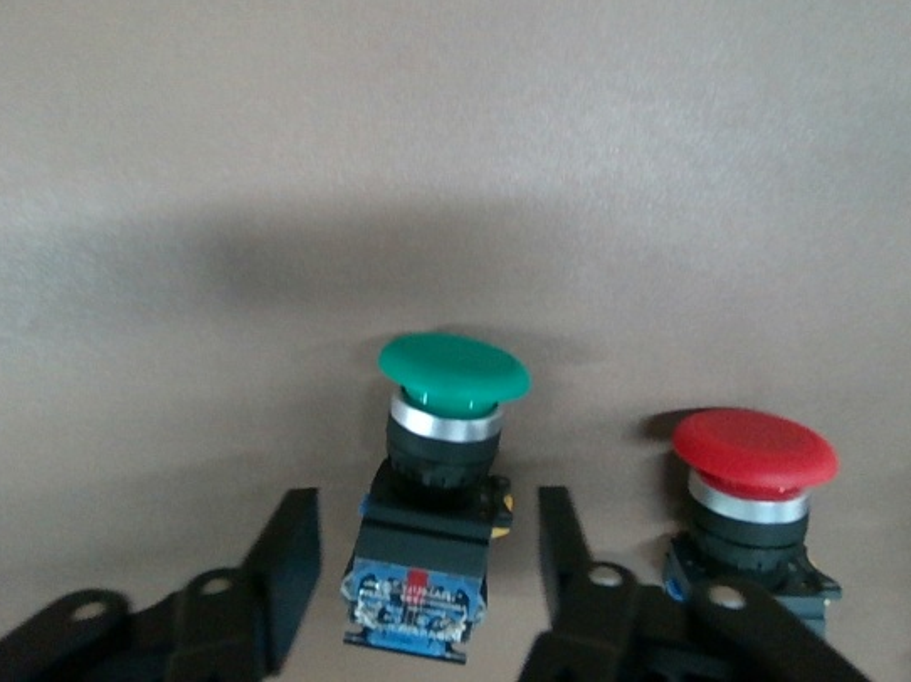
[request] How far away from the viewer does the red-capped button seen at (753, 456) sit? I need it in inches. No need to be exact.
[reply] about 6 inches
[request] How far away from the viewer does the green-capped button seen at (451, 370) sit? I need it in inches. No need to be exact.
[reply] about 6 inches
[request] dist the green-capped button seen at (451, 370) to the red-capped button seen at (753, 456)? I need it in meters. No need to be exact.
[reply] about 0.07 meters
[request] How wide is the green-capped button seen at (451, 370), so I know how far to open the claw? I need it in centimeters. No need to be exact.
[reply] about 4 centimeters
